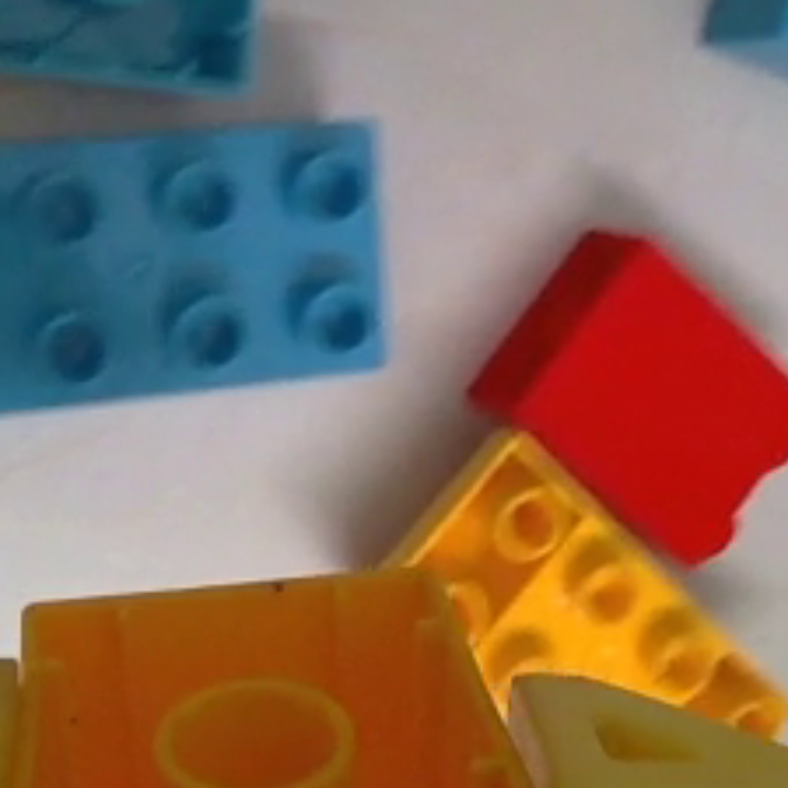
Q1. Facing the camera, which way do I nudge the red lego at [628, 372] so it gets nearer the blue brick at [36, 274], my left or right?
(1) right
(2) left
A1. 1

Q2. Is it wrong to say the blue brick at [36, 274] isn't to the right of the red lego at [628, 372]?
(1) yes
(2) no
A2. 2

